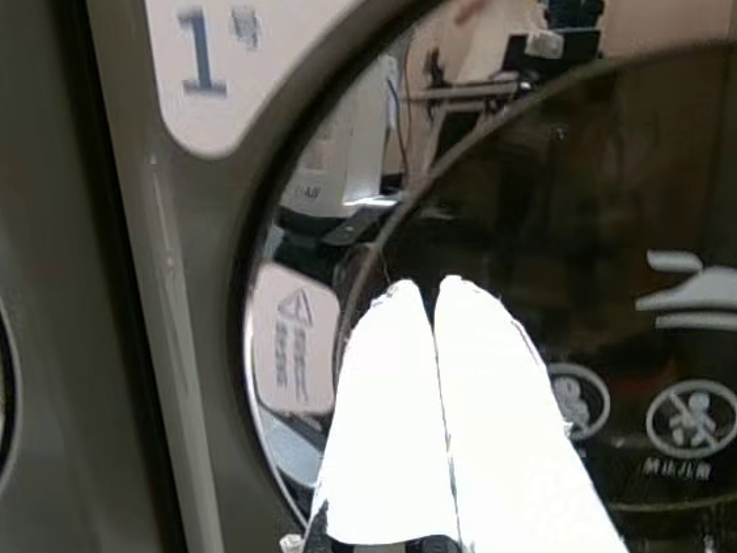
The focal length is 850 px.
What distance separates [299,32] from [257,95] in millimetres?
38

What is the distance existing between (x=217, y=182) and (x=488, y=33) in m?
0.157

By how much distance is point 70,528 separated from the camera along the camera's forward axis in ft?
2.154

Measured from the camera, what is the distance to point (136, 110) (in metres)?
0.447

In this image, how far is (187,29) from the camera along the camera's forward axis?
16.14 inches

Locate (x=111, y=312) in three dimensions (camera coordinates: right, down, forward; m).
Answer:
(-0.173, 0.025, 0.575)

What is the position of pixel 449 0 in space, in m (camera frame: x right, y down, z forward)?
(0.035, -0.120, 0.384)

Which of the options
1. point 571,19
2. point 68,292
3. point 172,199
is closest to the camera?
point 571,19

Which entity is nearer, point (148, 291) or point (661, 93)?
point (661, 93)

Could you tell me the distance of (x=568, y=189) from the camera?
1.417ft

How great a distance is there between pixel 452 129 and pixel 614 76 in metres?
0.077

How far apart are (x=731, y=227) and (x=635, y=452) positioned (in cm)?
15.3

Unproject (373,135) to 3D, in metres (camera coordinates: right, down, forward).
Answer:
(0.002, -0.068, 0.423)

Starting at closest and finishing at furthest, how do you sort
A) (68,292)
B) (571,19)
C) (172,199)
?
1. (571,19)
2. (172,199)
3. (68,292)

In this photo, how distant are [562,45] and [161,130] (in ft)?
0.660

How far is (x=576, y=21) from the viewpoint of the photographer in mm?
383

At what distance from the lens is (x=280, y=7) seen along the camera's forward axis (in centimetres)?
39.5

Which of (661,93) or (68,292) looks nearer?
(661,93)

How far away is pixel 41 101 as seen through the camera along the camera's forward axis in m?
0.488

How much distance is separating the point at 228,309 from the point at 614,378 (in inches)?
8.89

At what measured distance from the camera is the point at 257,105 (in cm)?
42.2

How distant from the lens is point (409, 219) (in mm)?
446

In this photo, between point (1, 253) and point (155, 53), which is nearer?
point (155, 53)
